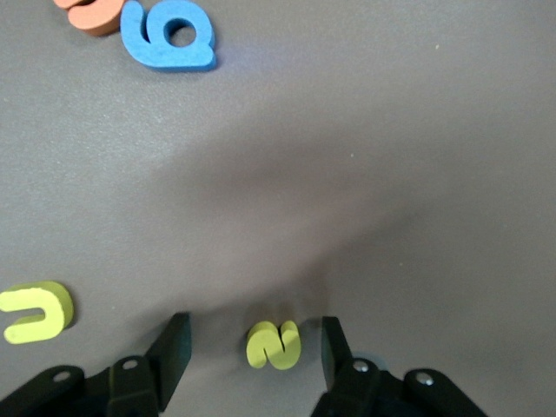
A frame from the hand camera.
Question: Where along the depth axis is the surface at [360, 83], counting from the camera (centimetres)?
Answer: 14.2 cm

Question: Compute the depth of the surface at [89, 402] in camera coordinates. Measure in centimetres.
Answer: 10.2 cm

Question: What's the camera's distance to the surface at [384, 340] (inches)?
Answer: 6.4 in

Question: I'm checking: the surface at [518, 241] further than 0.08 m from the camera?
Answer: yes

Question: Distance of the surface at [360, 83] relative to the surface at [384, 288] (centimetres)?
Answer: 9.4 cm

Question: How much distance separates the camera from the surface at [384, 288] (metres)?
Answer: 0.159 m

